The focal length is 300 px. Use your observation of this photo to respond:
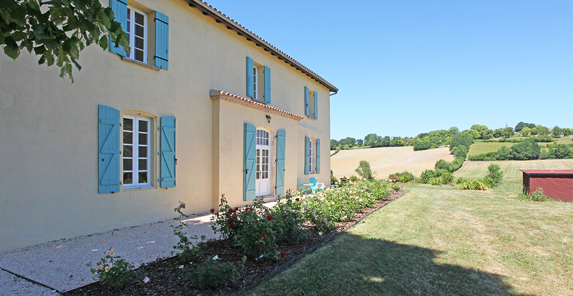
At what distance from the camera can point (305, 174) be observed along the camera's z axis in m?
12.7

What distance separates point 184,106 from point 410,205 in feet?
23.9

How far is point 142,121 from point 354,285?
17.4 ft

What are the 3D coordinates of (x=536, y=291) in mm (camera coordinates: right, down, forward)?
(2756, 1591, 3318)

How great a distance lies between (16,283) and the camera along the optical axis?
3334 millimetres

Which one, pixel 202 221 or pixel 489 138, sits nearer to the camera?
pixel 202 221

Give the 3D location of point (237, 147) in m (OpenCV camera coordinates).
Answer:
(-1.37, -0.02, 8.28)

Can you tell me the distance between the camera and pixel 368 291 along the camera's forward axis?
324cm

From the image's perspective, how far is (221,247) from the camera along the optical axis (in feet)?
14.8

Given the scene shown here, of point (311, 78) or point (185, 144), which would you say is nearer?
point (185, 144)

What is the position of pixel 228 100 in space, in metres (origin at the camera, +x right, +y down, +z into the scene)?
(-1.55, -1.26, 7.99)

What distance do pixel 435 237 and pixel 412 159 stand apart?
31.4m

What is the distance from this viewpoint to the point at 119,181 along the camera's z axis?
5747 millimetres

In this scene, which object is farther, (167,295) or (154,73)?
(154,73)

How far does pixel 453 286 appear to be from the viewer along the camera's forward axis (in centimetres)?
347

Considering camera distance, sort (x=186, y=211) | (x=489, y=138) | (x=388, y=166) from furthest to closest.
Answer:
(x=489, y=138)
(x=388, y=166)
(x=186, y=211)

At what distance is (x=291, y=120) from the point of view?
10836 millimetres

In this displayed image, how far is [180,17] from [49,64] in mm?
5443

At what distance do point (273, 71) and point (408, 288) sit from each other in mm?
8702

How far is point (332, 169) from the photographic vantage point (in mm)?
29400

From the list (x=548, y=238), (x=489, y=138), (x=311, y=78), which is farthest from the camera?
(x=489, y=138)

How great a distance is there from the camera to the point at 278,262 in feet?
13.0

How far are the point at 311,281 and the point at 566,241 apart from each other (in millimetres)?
5115
